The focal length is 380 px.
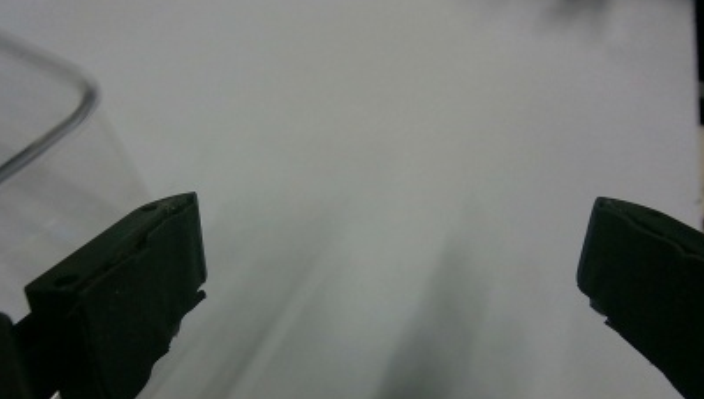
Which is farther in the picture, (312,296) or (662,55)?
(662,55)

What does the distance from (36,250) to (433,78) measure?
201 millimetres

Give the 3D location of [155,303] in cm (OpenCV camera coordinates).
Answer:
(-3.6, 1.9, 7.1)

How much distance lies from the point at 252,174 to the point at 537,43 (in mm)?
212

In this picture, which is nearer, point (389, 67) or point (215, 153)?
point (215, 153)

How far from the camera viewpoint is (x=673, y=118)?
8.84 inches

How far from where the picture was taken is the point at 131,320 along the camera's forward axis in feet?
0.21

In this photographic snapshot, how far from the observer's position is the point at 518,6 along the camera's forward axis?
0.28 meters

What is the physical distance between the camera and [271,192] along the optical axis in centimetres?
16.4

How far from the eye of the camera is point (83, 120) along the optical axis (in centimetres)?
17.5

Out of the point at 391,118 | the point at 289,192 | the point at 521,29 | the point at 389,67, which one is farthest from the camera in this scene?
the point at 521,29

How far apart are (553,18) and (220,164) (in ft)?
0.85

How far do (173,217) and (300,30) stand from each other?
0.19m

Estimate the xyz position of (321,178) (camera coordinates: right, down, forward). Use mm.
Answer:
(-14, -9, 170)

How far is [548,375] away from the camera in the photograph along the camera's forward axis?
0.436 ft

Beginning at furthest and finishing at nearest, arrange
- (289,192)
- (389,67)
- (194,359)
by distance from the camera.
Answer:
(389,67) > (289,192) > (194,359)

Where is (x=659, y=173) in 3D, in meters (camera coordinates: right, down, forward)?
(0.161, -0.014, 0.196)

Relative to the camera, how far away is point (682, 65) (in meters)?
0.26

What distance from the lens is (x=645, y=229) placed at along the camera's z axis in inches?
2.84

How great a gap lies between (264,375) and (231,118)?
118 millimetres

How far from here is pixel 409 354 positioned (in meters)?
0.13

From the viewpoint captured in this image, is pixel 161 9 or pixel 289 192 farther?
pixel 161 9

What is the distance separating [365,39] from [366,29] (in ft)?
0.04
